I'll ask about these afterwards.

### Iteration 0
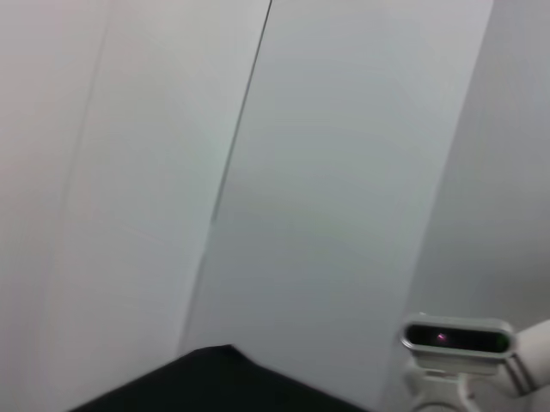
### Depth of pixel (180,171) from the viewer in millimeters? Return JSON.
{"value_mm": 818}


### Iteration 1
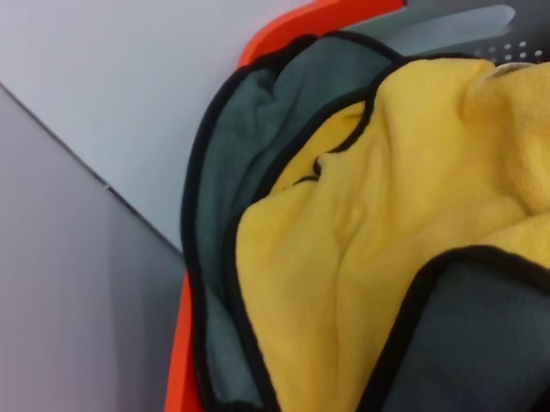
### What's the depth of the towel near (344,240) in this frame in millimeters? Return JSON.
{"value_mm": 285}

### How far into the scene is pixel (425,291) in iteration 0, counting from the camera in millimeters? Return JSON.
{"value_mm": 1003}

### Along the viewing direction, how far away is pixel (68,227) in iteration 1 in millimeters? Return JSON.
{"value_mm": 340}


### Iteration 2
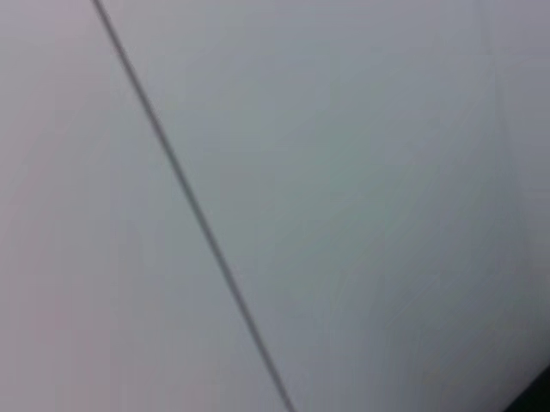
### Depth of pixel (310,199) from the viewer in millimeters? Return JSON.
{"value_mm": 471}

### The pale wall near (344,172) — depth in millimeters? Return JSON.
{"value_mm": 483}

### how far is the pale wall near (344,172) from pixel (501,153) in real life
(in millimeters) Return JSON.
{"value_mm": 210}

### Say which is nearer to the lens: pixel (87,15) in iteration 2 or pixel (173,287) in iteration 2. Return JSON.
{"value": "pixel (87,15) in iteration 2"}


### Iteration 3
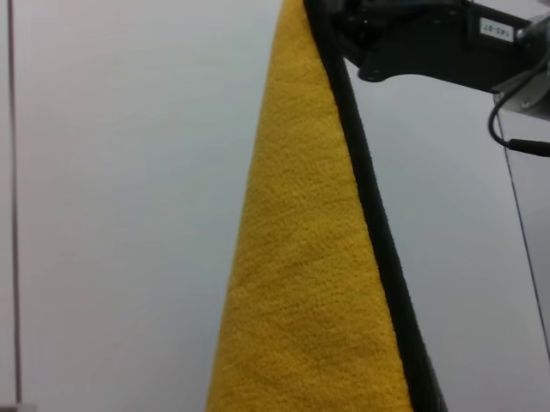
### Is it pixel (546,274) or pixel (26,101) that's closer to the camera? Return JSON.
{"value": "pixel (26,101)"}

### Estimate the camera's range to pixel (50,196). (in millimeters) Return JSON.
{"value_mm": 451}

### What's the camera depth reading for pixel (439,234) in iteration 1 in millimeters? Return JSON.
{"value_mm": 266}

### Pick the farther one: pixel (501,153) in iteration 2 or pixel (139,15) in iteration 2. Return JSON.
{"value": "pixel (501,153) in iteration 2"}

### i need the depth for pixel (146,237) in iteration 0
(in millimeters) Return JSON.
{"value_mm": 770}

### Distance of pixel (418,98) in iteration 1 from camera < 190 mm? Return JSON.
{"value": false}

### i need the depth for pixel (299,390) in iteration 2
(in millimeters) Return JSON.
{"value_mm": 494}

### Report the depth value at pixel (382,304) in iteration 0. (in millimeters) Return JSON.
{"value_mm": 939}

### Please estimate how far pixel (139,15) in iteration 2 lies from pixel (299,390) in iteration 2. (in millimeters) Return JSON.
{"value_mm": 351}

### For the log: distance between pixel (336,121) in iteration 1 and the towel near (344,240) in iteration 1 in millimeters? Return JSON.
{"value_mm": 99}

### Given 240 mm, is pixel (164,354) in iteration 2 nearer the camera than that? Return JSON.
{"value": false}

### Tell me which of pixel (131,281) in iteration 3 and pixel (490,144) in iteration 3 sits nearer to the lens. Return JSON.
{"value": "pixel (131,281) in iteration 3"}

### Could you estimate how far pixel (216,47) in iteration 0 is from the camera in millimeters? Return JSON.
{"value_mm": 841}

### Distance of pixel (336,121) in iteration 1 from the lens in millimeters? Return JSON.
{"value_mm": 348}

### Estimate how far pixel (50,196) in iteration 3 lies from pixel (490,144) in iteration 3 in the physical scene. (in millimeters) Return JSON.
{"value_mm": 659}

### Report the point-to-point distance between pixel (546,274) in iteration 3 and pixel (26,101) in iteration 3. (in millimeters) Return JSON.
{"value_mm": 734}

